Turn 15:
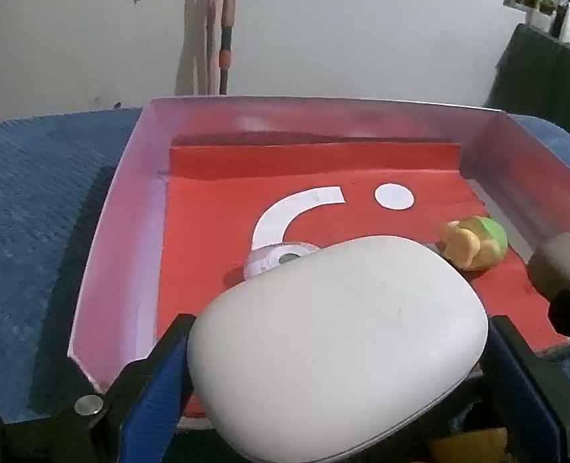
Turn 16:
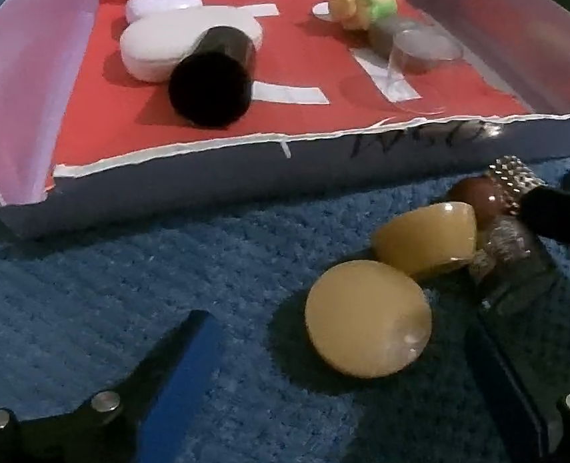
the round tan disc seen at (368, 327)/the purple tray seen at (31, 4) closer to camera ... The round tan disc.
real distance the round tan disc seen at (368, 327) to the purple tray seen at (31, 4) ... 20.4 centimeters.
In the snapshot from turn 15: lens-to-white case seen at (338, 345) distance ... 9.4 centimeters.
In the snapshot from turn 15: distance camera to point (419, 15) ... 116.0 centimeters.
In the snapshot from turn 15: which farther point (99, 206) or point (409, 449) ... Point (99, 206).
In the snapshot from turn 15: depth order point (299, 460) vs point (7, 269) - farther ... Point (7, 269).
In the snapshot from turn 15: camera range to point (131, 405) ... 8.0 centimeters.
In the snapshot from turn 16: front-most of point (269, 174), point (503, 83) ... Point (269, 174).
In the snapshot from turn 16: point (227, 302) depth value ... 13.1 centimeters.
